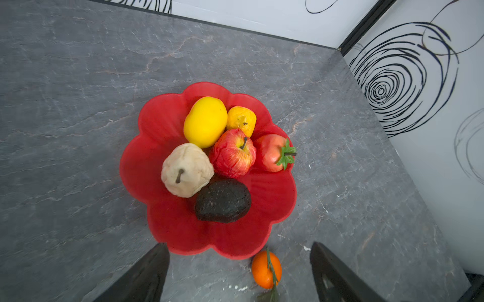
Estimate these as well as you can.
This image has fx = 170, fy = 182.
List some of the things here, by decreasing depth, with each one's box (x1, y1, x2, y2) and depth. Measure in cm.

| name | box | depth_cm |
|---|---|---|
| small yellow fruit | [226, 106, 256, 138] | 27.1 |
| red apple | [254, 134, 296, 172] | 26.3 |
| small yellow fruit | [183, 96, 227, 149] | 24.8 |
| red apple | [209, 128, 256, 178] | 23.4 |
| orange fruit | [251, 250, 282, 289] | 22.7 |
| black avocado | [195, 179, 251, 223] | 22.1 |
| red bowl | [120, 82, 297, 259] | 21.2 |
| beige pear | [161, 143, 214, 198] | 19.7 |

